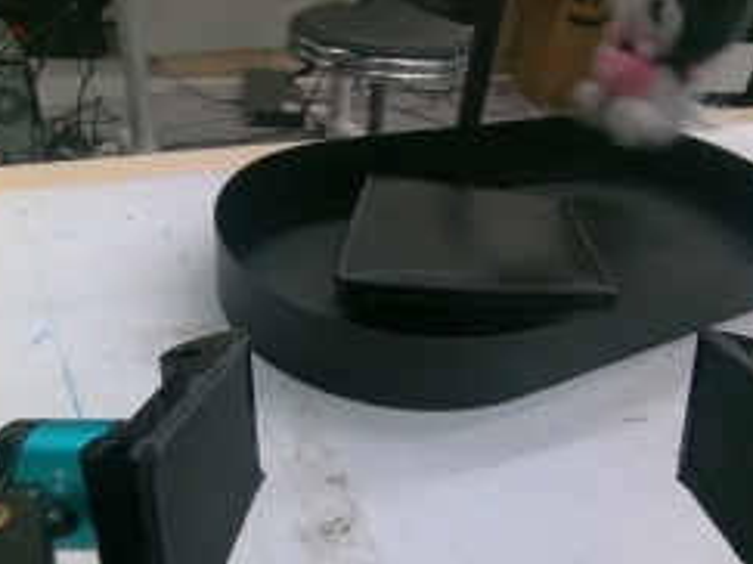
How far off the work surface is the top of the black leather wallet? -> It reaches 0.036 m.
